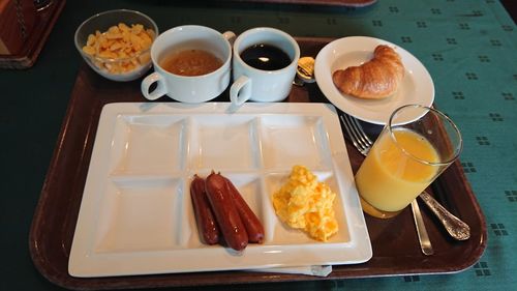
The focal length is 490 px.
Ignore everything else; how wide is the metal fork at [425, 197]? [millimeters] 21 mm
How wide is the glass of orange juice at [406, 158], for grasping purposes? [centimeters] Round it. 7 cm
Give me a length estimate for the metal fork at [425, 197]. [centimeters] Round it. 17 cm
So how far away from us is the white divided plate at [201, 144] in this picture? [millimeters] 516 mm
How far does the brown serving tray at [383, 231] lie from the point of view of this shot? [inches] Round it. 19 in
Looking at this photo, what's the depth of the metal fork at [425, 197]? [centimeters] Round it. 49 cm
